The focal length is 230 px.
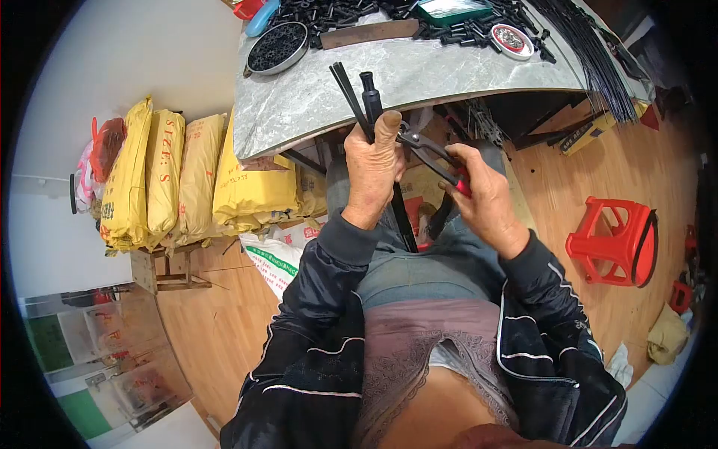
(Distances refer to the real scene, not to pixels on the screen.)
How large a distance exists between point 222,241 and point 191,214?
589mm

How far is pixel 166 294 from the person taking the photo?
1688mm

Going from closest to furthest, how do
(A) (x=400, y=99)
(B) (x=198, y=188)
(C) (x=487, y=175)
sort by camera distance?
(C) (x=487, y=175)
(A) (x=400, y=99)
(B) (x=198, y=188)

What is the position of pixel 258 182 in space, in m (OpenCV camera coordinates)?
(-0.417, -0.161, 0.842)

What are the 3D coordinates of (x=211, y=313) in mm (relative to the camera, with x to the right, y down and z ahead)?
(-1181, 713, 1414)

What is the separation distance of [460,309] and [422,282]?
9.9cm

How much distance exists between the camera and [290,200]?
839mm

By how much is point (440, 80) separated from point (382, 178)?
0.218 m

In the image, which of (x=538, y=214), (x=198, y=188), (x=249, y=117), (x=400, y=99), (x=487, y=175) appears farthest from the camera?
(x=538, y=214)

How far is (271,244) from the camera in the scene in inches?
45.63

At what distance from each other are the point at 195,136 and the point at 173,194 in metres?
0.347

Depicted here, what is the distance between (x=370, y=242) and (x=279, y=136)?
0.787 feet

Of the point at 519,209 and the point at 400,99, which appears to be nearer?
the point at 400,99

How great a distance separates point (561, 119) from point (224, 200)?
1.766 m

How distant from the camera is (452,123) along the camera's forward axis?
1033 mm

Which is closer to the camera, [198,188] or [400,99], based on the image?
[400,99]

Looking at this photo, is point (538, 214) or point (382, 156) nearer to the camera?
point (382, 156)

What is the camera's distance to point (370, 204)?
255mm

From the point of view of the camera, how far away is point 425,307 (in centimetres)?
26.5

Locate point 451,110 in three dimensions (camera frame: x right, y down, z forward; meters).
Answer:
(0.459, -0.581, 1.026)

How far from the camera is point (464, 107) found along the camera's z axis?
1.005 m

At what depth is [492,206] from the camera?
229 mm

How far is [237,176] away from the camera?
85.7 centimetres
